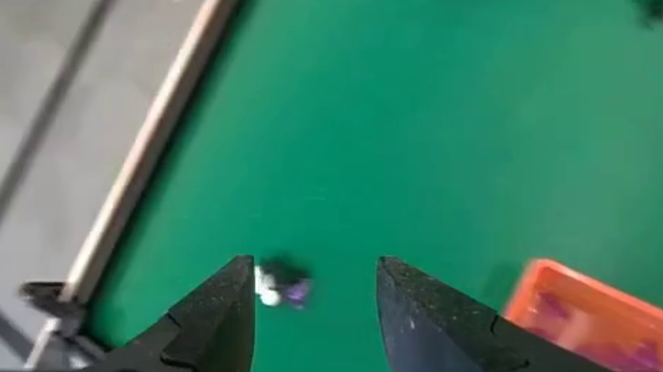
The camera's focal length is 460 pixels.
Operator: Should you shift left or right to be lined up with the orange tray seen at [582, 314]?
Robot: right
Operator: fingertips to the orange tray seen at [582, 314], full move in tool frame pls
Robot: right 198 mm / down 127 mm / forward 169 mm
